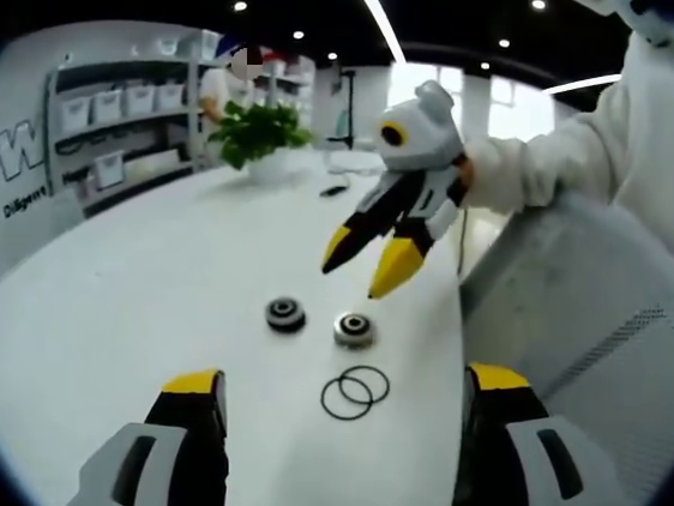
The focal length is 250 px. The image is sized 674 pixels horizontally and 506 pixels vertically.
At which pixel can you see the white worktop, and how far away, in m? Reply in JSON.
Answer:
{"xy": [133, 284], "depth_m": 0.316}

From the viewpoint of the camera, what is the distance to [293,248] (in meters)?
0.430

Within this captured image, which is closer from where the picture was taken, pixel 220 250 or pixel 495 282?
pixel 495 282

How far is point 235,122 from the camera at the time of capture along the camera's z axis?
714 mm

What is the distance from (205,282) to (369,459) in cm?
30.8

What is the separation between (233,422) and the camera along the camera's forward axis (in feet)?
0.535

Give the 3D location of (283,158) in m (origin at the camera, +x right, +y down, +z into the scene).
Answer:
(-0.188, -0.331, 0.850)

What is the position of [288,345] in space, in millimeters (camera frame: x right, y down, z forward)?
(-49, 93, 244)

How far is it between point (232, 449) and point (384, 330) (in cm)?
19.3

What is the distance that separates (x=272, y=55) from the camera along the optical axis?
10.477 ft

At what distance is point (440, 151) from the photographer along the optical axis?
19.5 cm

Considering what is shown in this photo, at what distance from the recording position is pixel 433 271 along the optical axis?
0.374 m

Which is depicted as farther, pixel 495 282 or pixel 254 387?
pixel 495 282

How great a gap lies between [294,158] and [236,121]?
75.1 cm

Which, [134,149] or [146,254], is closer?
[146,254]

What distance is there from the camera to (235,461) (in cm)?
13.3

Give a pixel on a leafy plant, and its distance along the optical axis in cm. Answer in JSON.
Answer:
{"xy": [259, 133], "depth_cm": 72.9}

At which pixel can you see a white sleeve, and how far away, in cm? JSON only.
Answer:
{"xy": [552, 163], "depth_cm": 20.9}

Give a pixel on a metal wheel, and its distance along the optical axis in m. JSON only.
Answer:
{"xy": [355, 330], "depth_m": 0.241}

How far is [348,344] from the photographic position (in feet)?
0.783

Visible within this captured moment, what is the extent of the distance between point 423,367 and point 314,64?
547.6cm
